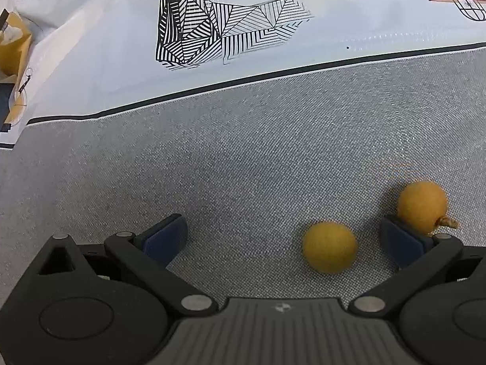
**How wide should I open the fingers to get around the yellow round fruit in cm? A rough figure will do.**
3

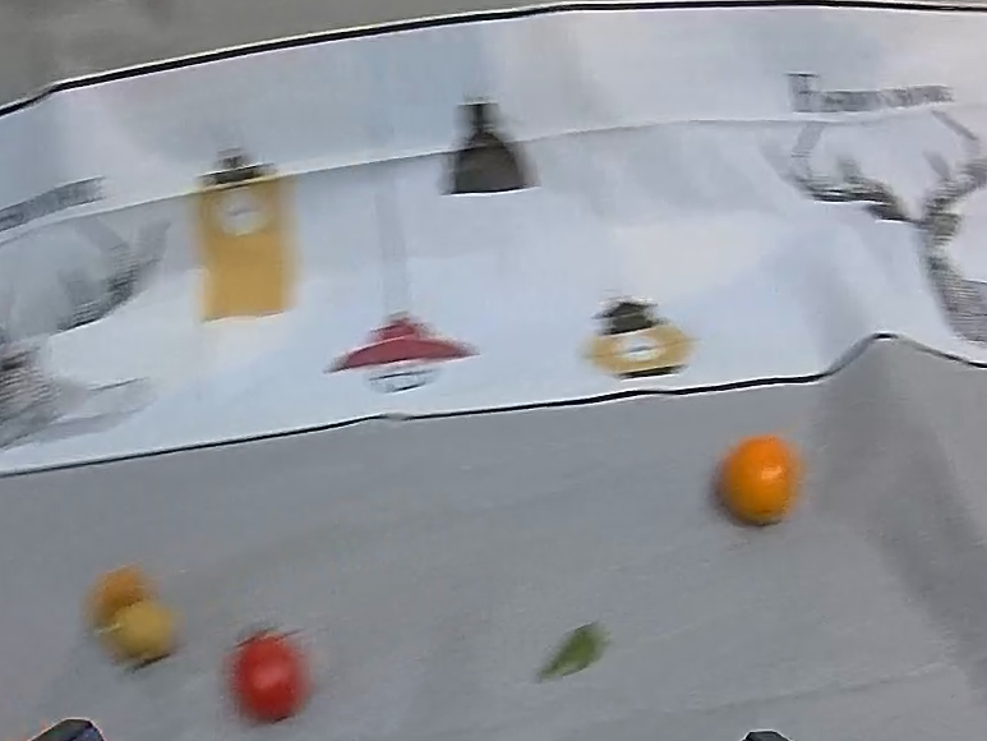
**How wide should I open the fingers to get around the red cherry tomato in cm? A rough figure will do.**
3

